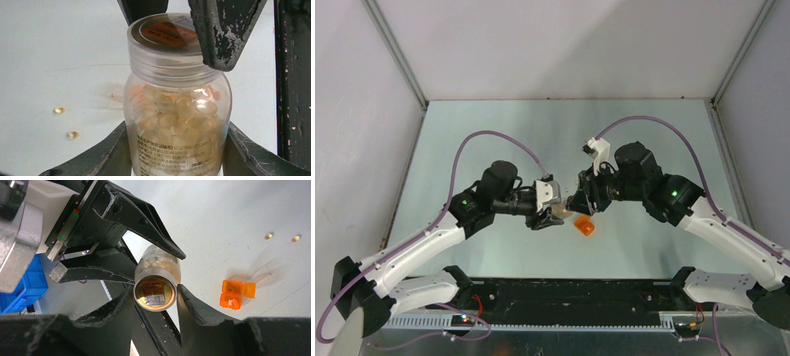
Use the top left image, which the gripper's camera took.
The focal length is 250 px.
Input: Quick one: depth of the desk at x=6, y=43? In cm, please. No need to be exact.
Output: Approximately 45 cm.
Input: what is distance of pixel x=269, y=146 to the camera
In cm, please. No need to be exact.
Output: Approximately 31 cm.
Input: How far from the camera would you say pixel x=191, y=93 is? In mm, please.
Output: Approximately 93 mm.
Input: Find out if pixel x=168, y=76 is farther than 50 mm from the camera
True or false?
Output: True.
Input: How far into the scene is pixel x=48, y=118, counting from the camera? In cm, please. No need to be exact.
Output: Approximately 38 cm.
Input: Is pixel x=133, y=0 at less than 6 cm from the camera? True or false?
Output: False.
